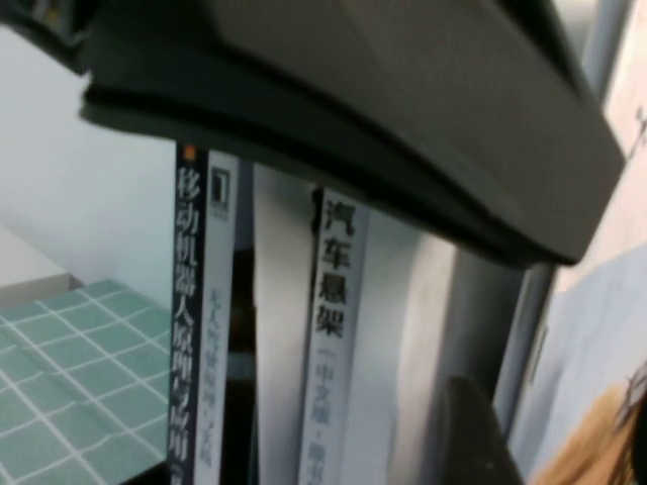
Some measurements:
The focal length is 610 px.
1. depth from camera for the upright divider seen at (480, 314)
roughly 5.2 in
2. What depth would a depth sensor at the camera report for the surface at (61, 338)?
roughly 22.5 in
3. What depth does the camera see the surface at (207, 378) at?
roughly 7.2 in
4. What is the true 3D distance from the surface at (396, 262) to the upright divider seen at (480, 314)?
roughly 0.9 in
5. Find the distance between the surface at (462, 418) and the camera.
roughly 3.7 in
6. depth check: the surface at (65, 285) vs the surface at (77, 411), which is farther
the surface at (65, 285)
